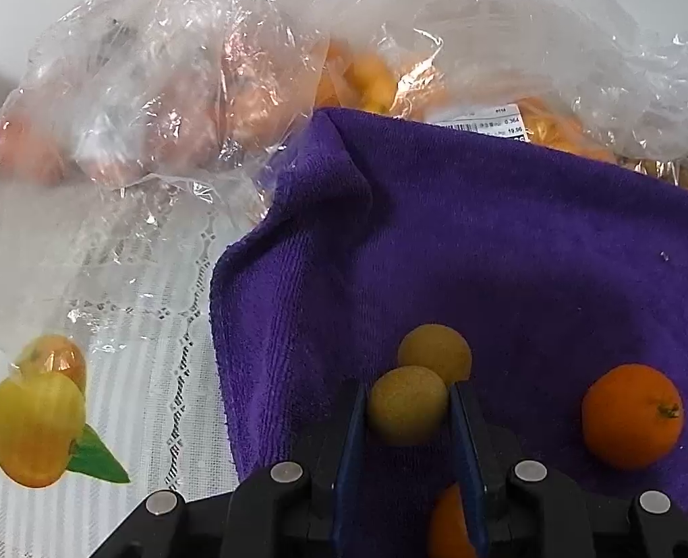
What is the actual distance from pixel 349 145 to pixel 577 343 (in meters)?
0.137

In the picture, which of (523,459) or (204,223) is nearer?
(523,459)

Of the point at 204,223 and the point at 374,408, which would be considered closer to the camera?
the point at 374,408

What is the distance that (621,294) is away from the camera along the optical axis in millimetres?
180

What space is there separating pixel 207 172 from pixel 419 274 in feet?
0.337

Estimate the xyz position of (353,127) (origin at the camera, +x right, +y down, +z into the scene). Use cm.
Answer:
(0.3, -7.0, 18.2)

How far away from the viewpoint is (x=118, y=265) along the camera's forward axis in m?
0.171

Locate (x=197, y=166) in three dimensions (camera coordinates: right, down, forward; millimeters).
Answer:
(-68, -50, 176)

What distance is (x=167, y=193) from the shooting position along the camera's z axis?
19.6 centimetres

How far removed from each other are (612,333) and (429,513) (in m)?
0.122

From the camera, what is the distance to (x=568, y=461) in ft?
0.427

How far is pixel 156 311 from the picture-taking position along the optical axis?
0.527 feet

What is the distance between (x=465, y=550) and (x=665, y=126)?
28.2 centimetres

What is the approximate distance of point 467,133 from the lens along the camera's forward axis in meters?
0.189

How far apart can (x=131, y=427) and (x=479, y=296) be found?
15.2cm

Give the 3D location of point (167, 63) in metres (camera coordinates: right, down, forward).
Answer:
(-0.089, -0.102, 0.169)

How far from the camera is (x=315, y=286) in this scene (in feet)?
0.455

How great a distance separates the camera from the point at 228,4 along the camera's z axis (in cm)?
17.0

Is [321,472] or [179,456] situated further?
[179,456]

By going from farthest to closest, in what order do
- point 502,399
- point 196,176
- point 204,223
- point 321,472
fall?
1. point 204,223
2. point 196,176
3. point 502,399
4. point 321,472

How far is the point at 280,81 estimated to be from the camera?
18.3 centimetres

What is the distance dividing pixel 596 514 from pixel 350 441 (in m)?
0.056

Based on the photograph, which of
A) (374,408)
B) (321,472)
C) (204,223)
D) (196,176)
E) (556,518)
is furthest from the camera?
(204,223)
